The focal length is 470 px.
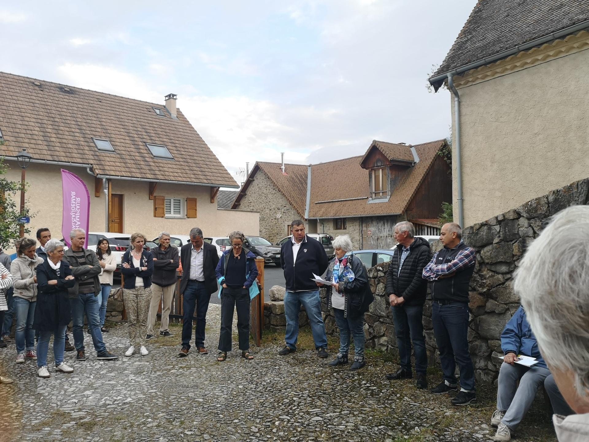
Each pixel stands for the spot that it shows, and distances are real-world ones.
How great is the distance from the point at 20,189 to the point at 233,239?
9709 millimetres

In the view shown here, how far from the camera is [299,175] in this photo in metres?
34.4

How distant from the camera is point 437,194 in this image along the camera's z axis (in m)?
26.7

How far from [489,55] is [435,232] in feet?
49.3

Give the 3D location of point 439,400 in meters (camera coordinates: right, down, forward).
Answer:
(1.48, 1.83, 4.75)

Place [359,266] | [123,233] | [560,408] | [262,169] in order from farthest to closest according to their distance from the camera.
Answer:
[262,169] > [123,233] > [359,266] > [560,408]

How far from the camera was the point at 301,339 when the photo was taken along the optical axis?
24.8 ft

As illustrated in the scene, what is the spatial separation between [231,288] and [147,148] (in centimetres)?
1793

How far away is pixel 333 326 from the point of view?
768 cm

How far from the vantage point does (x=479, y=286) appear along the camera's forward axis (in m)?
5.08

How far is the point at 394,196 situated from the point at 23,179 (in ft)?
60.3

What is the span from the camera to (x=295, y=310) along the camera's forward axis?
275 inches

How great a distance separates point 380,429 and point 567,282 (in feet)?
11.4

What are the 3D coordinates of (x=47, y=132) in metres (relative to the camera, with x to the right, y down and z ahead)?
(-10.73, -3.85, 20.19)

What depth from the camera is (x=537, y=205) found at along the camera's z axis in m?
4.73

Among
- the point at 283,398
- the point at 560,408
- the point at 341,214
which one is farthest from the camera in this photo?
the point at 341,214

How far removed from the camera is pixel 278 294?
8469 mm

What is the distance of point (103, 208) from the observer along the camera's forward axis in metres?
20.7

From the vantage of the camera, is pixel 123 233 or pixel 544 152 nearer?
pixel 544 152

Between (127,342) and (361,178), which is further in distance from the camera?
(361,178)

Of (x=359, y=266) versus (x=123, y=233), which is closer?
(x=359, y=266)

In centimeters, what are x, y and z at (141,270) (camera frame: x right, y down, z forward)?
(-248, 81, 755)

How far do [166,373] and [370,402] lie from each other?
2754mm
